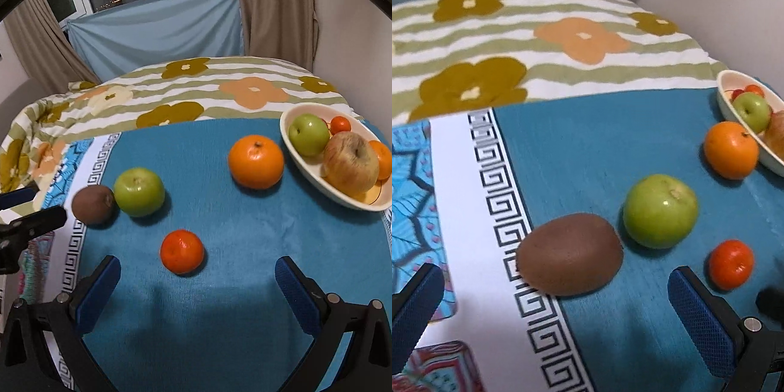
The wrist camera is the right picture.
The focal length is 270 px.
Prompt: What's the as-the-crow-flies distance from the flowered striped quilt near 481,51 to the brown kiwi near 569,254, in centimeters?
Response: 63.3 centimeters

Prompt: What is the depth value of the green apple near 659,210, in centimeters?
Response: 15.4 centimeters

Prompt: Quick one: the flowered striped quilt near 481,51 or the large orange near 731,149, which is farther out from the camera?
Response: the flowered striped quilt

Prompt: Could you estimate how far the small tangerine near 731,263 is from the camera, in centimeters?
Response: 15.7 centimeters

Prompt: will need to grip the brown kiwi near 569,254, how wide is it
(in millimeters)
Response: 63 millimeters

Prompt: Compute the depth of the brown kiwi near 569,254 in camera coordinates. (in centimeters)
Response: 14.5 centimeters

